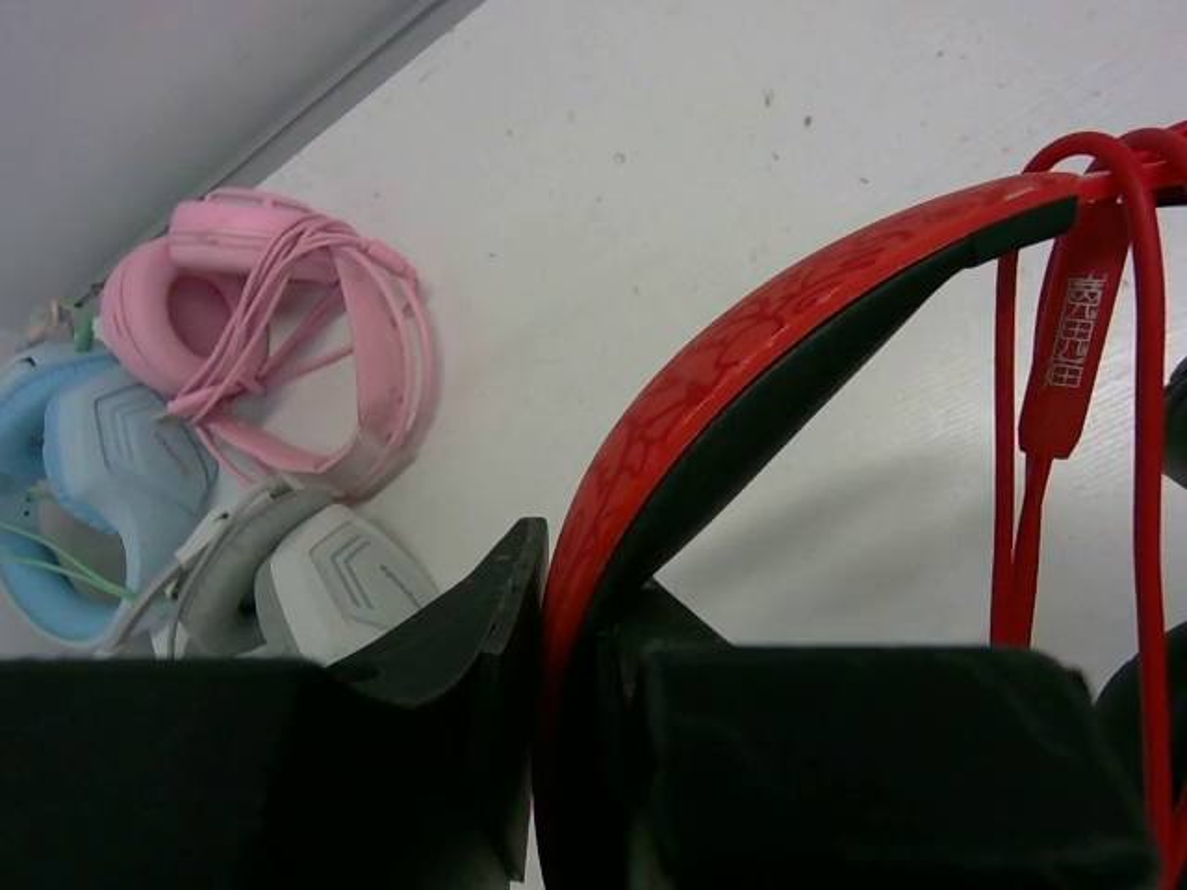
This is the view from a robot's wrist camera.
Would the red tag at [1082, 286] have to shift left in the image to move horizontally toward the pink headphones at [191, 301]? Yes.
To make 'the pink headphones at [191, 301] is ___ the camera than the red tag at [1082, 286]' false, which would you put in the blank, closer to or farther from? Closer to.
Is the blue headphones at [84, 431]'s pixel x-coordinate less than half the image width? Yes.
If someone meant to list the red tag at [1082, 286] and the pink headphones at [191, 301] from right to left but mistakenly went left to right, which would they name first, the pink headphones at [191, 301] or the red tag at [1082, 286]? The pink headphones.
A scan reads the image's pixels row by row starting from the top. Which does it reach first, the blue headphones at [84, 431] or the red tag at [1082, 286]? The red tag.
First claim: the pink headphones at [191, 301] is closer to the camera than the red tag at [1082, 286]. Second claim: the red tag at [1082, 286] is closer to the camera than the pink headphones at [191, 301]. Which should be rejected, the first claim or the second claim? The first claim.
